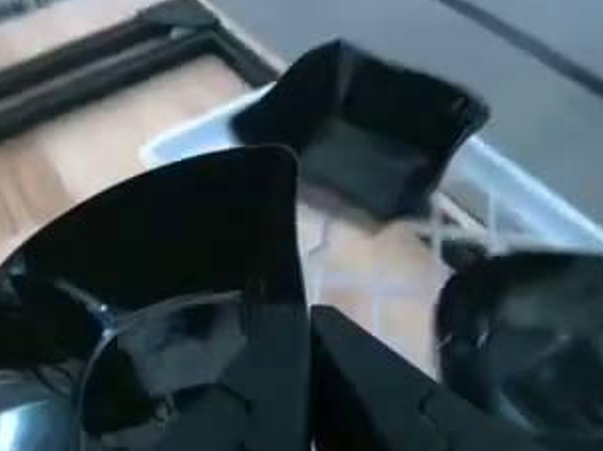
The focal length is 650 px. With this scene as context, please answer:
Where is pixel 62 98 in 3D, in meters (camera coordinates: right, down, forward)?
(-0.207, -0.110, 0.543)

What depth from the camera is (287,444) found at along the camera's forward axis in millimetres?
62

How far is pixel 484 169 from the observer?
1.041ft

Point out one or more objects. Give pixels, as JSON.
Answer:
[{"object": "square plate", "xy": [375, 128]}, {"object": "white lattice tray", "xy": [508, 225]}]

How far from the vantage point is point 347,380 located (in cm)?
7.9

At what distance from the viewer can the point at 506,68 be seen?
1808mm

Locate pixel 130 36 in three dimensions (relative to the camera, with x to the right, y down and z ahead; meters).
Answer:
(-0.160, -0.176, 0.591)

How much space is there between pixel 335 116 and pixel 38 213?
269mm

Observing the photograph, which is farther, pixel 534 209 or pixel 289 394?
pixel 534 209

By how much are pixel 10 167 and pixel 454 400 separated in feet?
1.65

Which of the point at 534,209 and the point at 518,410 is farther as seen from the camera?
the point at 534,209

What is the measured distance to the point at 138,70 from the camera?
573mm

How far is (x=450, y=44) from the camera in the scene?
1.88 meters

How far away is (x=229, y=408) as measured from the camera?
0.07 meters

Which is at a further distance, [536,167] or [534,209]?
[536,167]

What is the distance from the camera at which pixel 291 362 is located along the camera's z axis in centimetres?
8.3

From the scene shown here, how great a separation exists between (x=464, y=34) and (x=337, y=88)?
1.72 metres

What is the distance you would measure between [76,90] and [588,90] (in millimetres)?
1562
